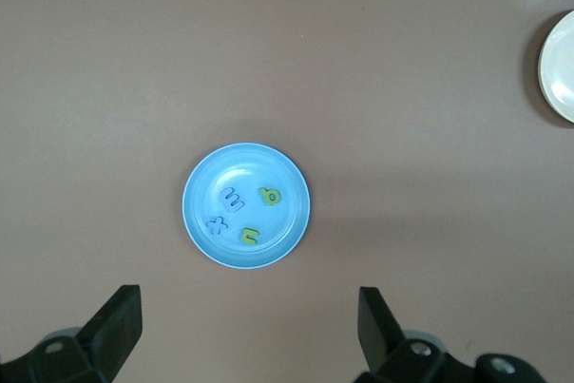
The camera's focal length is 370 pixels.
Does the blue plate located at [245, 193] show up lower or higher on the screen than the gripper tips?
The blue plate located at [245, 193] is higher in the photo.
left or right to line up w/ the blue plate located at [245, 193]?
From what I can see, left.
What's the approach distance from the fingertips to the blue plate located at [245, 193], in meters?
About 0.432 m along the axis.
